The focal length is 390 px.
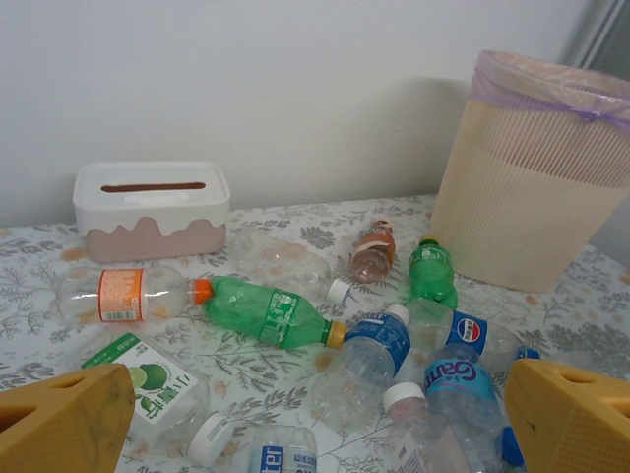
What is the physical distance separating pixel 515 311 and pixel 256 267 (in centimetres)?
38.7

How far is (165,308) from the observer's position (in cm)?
43.9

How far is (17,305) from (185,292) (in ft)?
0.618

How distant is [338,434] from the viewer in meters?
0.376

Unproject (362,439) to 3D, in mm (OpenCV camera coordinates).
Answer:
(51, 198, 375)

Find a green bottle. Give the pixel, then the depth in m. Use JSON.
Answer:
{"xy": [267, 310], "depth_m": 0.419}

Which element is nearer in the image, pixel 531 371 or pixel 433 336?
pixel 531 371

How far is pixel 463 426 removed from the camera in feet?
1.195

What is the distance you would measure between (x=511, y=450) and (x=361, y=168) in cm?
55.4

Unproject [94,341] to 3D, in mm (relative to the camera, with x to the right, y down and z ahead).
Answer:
(-215, 104, 383)

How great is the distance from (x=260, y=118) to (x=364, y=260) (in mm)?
299

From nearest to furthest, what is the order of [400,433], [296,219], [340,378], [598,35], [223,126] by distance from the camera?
[400,433], [340,378], [223,126], [296,219], [598,35]

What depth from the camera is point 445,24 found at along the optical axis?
0.678 m

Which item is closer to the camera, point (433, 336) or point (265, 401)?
point (265, 401)

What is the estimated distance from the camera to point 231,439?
0.355 m

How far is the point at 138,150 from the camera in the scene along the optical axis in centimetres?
59.6

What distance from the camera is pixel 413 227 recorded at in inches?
28.41

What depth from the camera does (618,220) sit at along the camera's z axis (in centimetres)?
85.2
